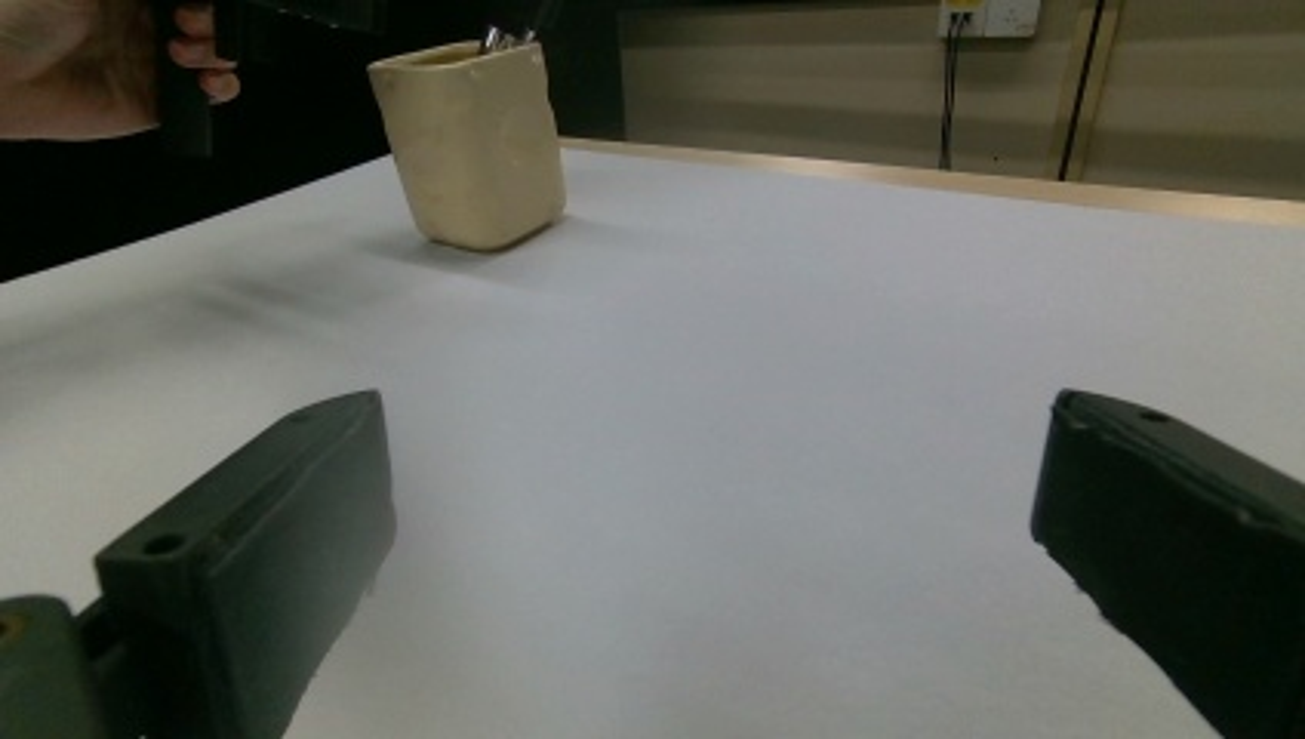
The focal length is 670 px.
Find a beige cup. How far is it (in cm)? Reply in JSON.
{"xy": [460, 100], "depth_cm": 35.7}
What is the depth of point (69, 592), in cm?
21.1
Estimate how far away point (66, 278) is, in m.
0.462
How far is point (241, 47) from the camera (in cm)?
34.2
